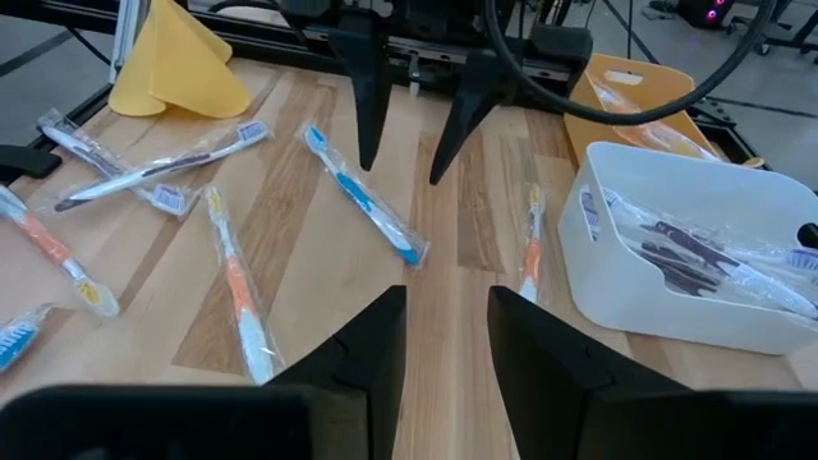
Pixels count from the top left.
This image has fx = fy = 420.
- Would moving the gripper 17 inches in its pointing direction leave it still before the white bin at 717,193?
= Nope.
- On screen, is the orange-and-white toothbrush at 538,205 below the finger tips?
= Nope.
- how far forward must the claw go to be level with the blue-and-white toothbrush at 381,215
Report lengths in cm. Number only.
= 24.2
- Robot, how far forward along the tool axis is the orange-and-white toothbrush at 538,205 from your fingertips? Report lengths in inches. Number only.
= 11.5
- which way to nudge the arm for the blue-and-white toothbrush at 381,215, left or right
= left
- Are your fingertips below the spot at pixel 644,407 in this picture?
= Nope.
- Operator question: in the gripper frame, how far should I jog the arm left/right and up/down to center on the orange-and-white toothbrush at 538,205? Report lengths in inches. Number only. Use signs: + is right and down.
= 4.5, 2.4
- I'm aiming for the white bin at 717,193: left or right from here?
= right
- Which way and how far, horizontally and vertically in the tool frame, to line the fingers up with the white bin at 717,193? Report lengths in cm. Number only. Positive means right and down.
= 26.1, 4.0
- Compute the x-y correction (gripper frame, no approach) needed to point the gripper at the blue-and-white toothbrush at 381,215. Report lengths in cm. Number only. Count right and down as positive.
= -3.4, 5.6
